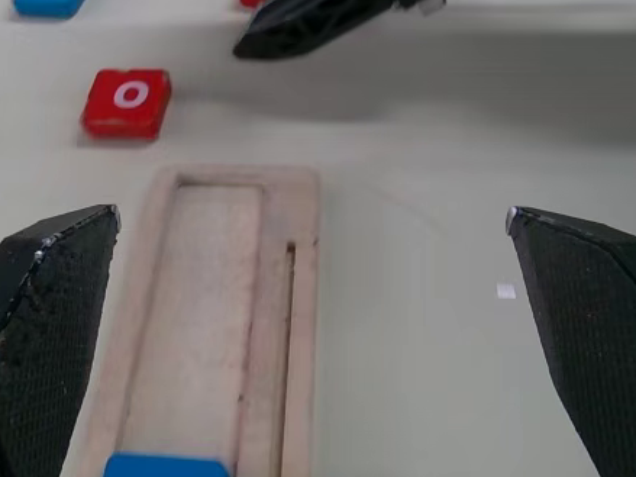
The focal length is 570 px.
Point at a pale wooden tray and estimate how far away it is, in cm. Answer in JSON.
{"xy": [206, 374], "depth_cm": 16.0}
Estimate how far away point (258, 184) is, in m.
0.20
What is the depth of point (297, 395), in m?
0.15
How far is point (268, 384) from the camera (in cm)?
15.6
